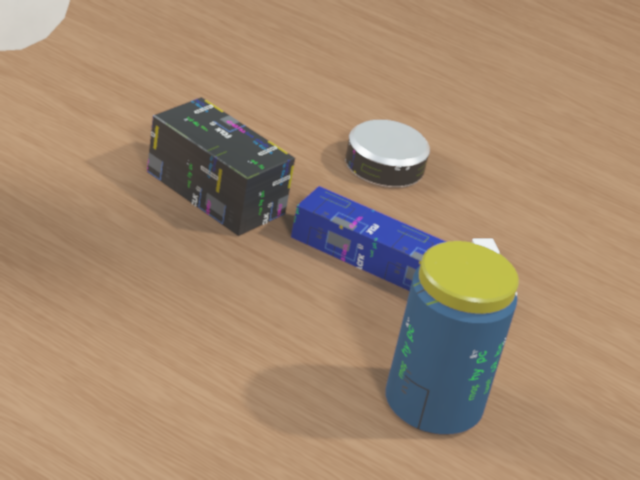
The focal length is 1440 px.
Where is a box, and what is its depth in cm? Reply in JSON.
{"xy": [361, 236], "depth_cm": 134.2}
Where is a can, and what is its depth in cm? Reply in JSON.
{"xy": [387, 153], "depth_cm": 147.1}
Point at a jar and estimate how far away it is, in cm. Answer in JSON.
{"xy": [452, 337], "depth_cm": 112.5}
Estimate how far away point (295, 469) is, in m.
1.133
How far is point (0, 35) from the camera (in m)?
1.185
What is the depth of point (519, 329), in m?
1.326
